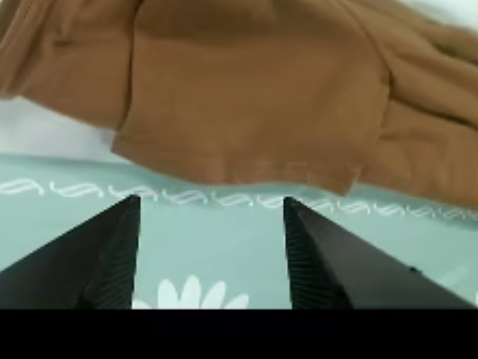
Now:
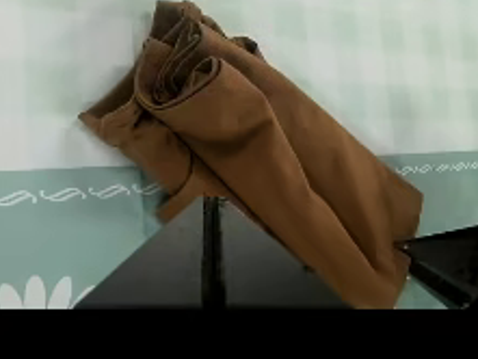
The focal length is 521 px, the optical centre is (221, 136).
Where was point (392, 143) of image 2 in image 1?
out of view
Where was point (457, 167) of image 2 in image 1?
out of view
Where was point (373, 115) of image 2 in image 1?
out of view
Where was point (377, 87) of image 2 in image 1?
out of view
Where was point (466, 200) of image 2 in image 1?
out of view
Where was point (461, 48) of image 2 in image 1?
out of view
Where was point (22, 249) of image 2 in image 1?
[189, 250]
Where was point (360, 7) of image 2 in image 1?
out of view
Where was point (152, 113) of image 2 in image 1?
moved
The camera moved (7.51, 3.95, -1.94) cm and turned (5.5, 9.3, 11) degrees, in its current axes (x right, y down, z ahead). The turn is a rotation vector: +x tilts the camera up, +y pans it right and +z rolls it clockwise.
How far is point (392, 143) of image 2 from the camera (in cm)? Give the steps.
Same point in image 1: out of view, so can't triangulate
Estimated depth ≈ 56.9 cm
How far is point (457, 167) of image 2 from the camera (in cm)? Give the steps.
Same point in image 1: out of view, so can't triangulate
Estimated depth ≈ 62.8 cm
